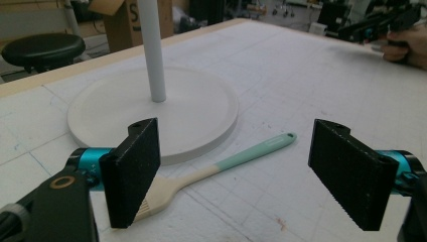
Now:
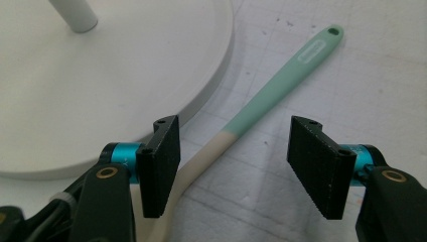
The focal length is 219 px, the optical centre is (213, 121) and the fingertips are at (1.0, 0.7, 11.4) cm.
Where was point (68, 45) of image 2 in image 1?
[147, 106]
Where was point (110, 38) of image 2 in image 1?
[169, 108]
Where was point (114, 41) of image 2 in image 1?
[171, 110]
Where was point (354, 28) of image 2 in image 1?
[305, 137]
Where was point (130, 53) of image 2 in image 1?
[177, 118]
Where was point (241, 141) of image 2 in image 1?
[221, 173]
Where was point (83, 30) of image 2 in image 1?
[156, 100]
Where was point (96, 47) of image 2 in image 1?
[160, 110]
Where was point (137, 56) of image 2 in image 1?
[180, 120]
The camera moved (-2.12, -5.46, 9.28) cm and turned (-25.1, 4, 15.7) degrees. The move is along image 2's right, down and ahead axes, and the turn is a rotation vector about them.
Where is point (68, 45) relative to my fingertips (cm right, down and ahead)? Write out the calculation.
In image 1: (147, 106)
Lens distortion: small
With the camera's turn undone = (147, 106) rotated by (25.1, -4, -15.7) degrees = (105, 24)
Shift in x = 105 − 68 = 37 px
Pixels from centre = 105 − 213 = -108 px
Depth = (focal length × move right − pixels from centre × move ahead) ÷ shift = (219 × (-2.12) − (-108) × 9.28) ÷ 37 = (-464.28 − (-1002.24)) ÷ 37 = 537.96 ÷ 37 = 14.5 cm
Right of the camera = (x − centre x) × depth ÷ focal length = (68 − 213) × 14.5 ÷ 219 = -9.6 cm
Down from the camera = (y − centre y) × depth ÷ focal length = (45 − 121) × 14.5 ÷ 219 = -5.0 cm
From the fingertips = (right, down, depth) − fingertips = (-9.6, -5.0, 14.5) − (1.0, 0.7, 11.4) = (-10.6, -5.7, 3.1) cm
Between the fingers? no
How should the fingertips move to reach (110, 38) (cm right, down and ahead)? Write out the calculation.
In image 1: (169, 108)
Lens distortion: small
With the camera's turn undone = (169, 108) rotated by (25.1, -4, -15.7) degrees = (130, 20)
Shift in x = 130 − 110 = 20 px
Pixels from centre = 130 − 213 = -83 px
Depth = (focal length × move right − pixels from centre × move ahead) ÷ shift = (219 × (-2.12) − (-83) × 9.28) ÷ 20 = (-464.28 − (-770.24)) ÷ 20 = 305.96 ÷ 20 = 15.3 cm
Right of the camera = (x − centre x) × depth ÷ focal length = (110 − 213) × 15.3 ÷ 219 = -7.2 cm
Down from the camera = (y − centre y) × depth ÷ focal length = (38 − 121) × 15.3 ÷ 219 = -5.8 cm
From the fingertips = (right, down, depth) − fingertips = (-7.2, -5.8, 15.3) − (1.0, 0.7, 11.4) = (-8.2, -6.5, 3.9) cm
Between the fingers? no
